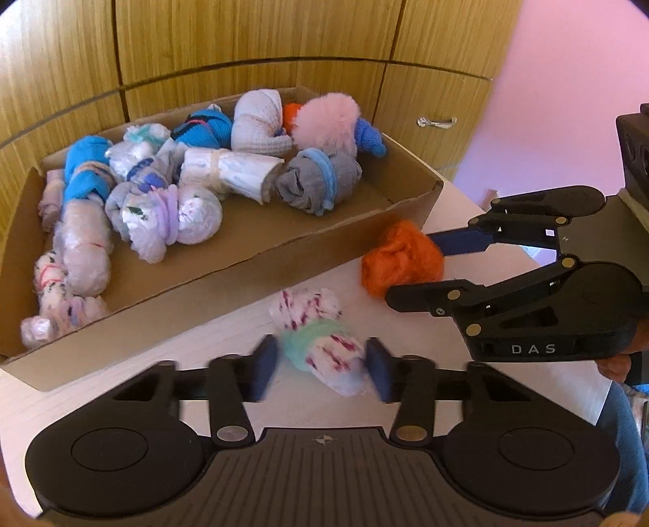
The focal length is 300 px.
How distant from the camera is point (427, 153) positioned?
534mm

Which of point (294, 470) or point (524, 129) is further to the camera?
point (524, 129)

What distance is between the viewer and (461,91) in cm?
44.0

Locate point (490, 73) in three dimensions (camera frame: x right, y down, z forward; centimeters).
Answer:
(32.8, -38.9, 43.1)

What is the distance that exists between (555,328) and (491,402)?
35mm

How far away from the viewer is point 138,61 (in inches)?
7.40

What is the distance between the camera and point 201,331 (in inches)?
6.24

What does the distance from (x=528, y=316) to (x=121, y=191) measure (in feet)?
0.812

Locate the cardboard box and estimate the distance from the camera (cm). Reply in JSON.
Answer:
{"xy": [251, 263], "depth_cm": 14.5}

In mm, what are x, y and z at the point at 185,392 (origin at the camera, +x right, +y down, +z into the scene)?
(-40, 35, 77)

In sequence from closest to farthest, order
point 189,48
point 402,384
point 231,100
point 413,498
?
point 413,498, point 402,384, point 189,48, point 231,100

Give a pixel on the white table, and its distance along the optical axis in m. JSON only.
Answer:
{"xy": [88, 388], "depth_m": 0.124}

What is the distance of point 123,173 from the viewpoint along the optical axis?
0.200 metres

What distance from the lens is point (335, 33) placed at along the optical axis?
0.266m

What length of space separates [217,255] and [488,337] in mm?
167

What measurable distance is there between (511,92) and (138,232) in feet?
2.192

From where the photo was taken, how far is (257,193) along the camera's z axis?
0.199 m

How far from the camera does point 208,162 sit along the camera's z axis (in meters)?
0.201

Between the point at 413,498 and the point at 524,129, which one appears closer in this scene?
the point at 413,498
